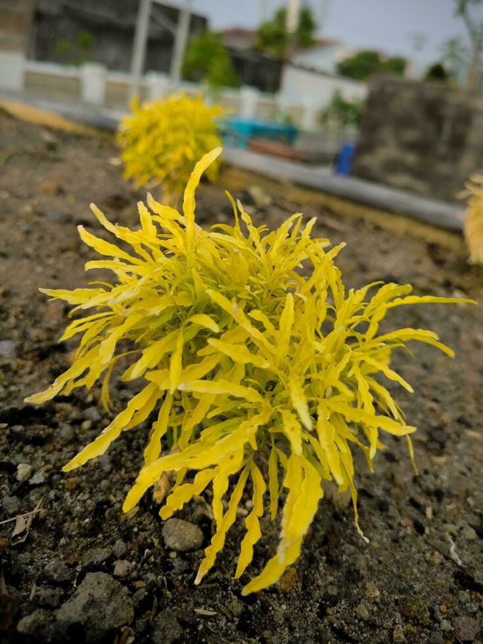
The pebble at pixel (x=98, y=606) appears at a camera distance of 50.6cm.
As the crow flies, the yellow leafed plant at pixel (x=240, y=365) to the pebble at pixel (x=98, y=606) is 16.9cm.
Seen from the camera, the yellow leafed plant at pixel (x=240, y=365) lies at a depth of 48.3cm.
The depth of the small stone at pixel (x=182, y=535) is 55.4cm.
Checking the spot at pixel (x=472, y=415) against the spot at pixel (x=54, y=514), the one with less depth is the spot at pixel (x=54, y=514).
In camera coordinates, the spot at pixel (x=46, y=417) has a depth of 62.0cm.
